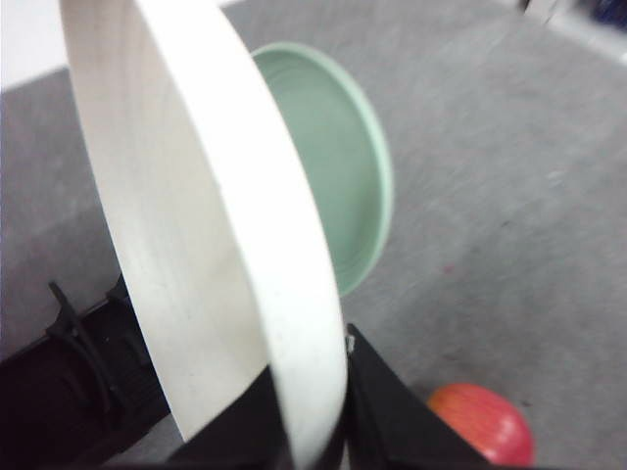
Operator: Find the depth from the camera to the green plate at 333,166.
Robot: Approximately 34.9 cm.
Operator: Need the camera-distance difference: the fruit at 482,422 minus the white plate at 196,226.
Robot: By about 10.3 cm.
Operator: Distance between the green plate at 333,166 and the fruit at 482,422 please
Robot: Roughly 20.8 cm in a straight line.
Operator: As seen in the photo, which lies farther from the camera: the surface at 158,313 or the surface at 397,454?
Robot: The surface at 158,313 is farther.
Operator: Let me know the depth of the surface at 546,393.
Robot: Approximately 37.4 cm.
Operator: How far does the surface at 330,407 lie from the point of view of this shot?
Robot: It's 8.5 cm away.
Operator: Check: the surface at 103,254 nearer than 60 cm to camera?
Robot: yes
